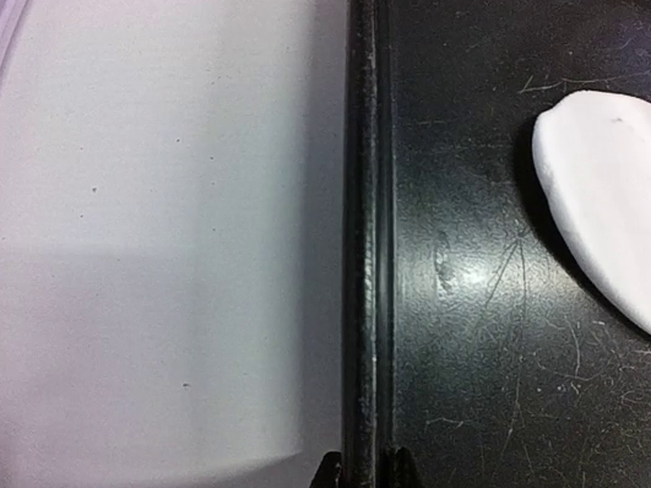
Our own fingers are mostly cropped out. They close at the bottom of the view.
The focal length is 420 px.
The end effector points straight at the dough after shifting 9.0 cm right and 5.3 cm up.
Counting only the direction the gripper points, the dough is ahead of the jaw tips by 4.5 cm.
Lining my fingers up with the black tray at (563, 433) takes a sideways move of 5.6 cm right.
